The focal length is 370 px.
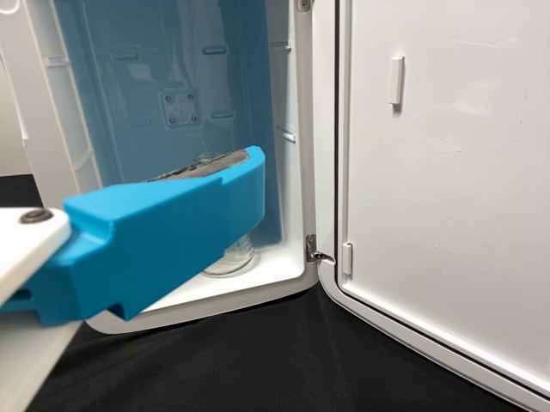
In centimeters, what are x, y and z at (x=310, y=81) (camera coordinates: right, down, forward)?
(3.6, -11.7, 35.0)

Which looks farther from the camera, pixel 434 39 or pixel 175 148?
pixel 175 148

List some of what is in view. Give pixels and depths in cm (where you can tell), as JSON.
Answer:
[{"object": "open door", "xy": [447, 172], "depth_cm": 27.9}, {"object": "flask", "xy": [230, 258]}]

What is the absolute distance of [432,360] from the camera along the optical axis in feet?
1.111

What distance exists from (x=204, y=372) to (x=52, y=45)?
1.035 ft

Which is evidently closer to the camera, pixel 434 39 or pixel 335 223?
pixel 434 39

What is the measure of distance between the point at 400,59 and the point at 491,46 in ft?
0.203

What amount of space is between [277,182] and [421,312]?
8.70 inches

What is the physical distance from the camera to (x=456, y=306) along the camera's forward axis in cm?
30.7

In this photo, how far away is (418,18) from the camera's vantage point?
0.861 feet

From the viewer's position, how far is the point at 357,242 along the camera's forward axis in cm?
36.9

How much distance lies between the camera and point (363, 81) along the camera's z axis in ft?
1.012

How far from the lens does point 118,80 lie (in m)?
0.482

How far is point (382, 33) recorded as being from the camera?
285 millimetres

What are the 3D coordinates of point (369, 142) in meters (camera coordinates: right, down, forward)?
(0.084, -0.055, 0.323)

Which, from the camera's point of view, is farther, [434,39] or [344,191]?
[344,191]

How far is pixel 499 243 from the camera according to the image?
0.266 m

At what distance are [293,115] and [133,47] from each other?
245 millimetres
